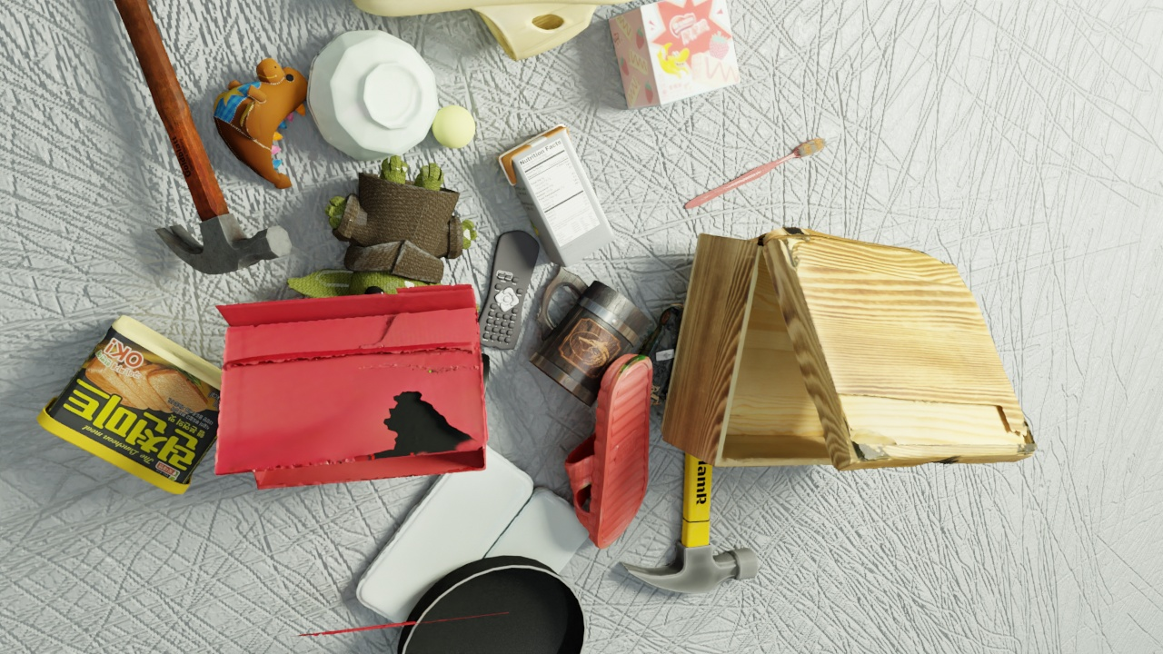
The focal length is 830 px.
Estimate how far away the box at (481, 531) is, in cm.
88.9
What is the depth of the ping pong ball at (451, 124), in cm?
78.8
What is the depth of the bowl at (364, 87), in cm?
73.9
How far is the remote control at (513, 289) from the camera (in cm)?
85.4
